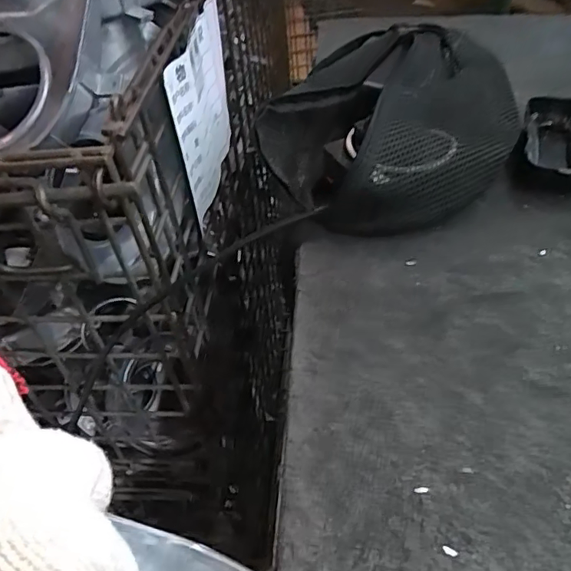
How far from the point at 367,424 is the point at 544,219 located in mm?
210

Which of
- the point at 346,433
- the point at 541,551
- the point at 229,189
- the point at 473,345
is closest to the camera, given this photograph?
the point at 541,551

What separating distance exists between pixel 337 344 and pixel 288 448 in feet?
0.230

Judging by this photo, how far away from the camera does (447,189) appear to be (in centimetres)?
37.7

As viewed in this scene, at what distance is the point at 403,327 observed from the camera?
12.96 inches

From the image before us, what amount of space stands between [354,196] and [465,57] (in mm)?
193

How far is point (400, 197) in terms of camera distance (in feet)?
1.216

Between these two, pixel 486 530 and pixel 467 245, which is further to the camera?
pixel 467 245

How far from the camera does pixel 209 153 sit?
53.6 cm

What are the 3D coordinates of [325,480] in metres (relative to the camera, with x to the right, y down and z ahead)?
(0.020, 0.097, 0.267)

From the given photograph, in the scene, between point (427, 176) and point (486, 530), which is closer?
point (486, 530)

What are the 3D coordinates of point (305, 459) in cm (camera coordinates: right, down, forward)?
(1.0, 8.9, 27.5)

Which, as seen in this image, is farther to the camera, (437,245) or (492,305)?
(437,245)

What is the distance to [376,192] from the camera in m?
0.366

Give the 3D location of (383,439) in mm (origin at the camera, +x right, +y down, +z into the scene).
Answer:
(51, 81, 280)

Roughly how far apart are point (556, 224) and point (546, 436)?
0.547ft

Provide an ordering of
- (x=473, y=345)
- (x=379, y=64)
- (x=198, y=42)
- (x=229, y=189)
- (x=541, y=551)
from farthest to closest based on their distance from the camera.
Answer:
(x=229, y=189), (x=198, y=42), (x=379, y=64), (x=473, y=345), (x=541, y=551)

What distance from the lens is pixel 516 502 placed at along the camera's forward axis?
0.840 ft

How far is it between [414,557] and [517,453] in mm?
77

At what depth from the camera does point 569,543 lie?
0.794 feet

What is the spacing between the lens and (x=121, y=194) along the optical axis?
317mm

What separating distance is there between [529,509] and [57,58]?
0.385 m

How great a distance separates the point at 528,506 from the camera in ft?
0.833
